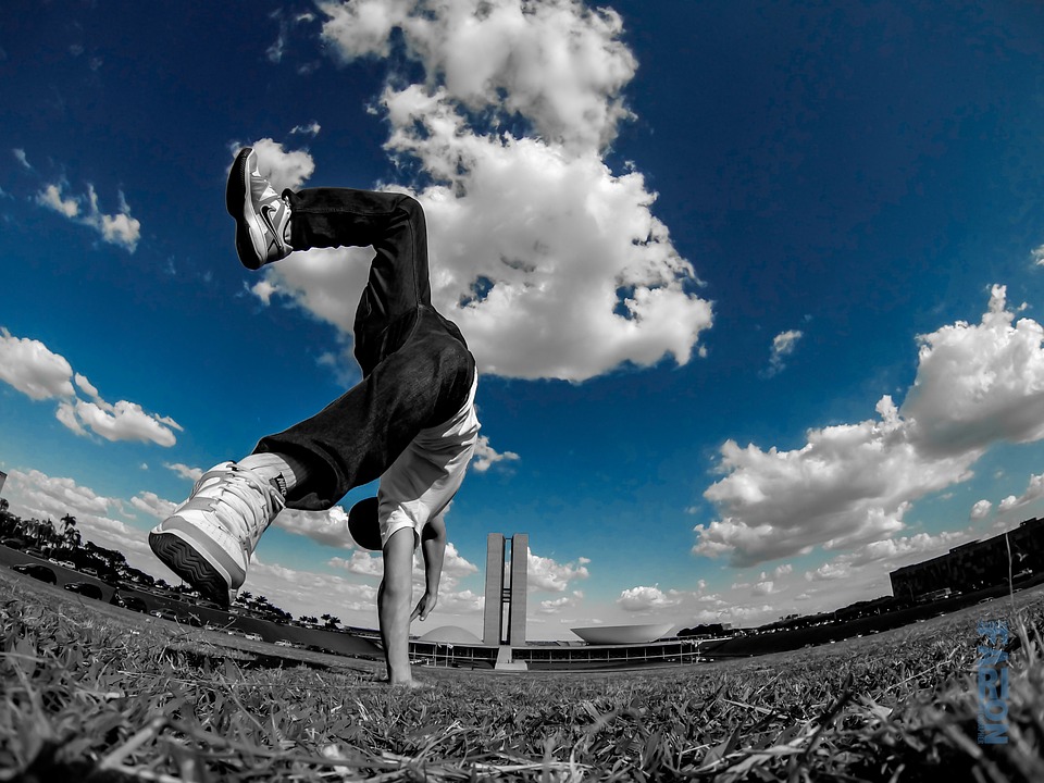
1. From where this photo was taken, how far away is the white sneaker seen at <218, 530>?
I'd say 47.1 in.
